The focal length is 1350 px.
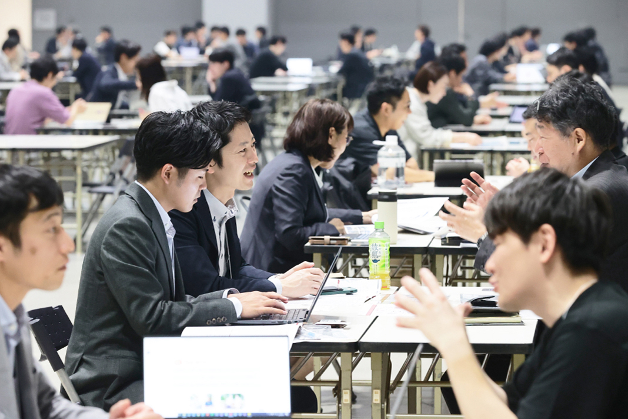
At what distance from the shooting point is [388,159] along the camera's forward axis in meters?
7.53

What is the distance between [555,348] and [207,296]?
1.85 meters

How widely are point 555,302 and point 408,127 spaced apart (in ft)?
25.4

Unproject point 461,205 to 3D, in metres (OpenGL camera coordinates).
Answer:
(0.81, 0.02, -7.42)

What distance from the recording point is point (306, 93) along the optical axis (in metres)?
20.5

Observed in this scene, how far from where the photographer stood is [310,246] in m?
5.28

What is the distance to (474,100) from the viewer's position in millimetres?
12769

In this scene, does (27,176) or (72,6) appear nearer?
(27,176)

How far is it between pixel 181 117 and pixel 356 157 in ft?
14.4

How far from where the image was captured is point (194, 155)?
3.47 meters

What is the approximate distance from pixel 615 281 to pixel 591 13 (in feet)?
98.1

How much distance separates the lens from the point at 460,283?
832 centimetres

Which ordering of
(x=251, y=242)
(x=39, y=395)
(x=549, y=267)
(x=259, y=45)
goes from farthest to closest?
(x=259, y=45)
(x=251, y=242)
(x=39, y=395)
(x=549, y=267)

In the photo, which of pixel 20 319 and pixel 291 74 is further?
pixel 291 74

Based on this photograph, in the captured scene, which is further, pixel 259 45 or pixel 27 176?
pixel 259 45

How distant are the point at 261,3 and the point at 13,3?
637 centimetres

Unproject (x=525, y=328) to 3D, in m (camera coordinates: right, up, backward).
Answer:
(0.56, -0.31, -3.54)

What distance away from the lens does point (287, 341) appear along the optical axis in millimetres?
2673

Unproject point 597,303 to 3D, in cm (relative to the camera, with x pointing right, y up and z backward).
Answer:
(42, -14, -200)

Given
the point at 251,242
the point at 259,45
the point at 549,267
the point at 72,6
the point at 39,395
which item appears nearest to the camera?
the point at 549,267

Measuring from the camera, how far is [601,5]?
106 feet

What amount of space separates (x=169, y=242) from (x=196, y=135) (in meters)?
0.29

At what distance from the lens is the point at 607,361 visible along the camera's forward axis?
195cm
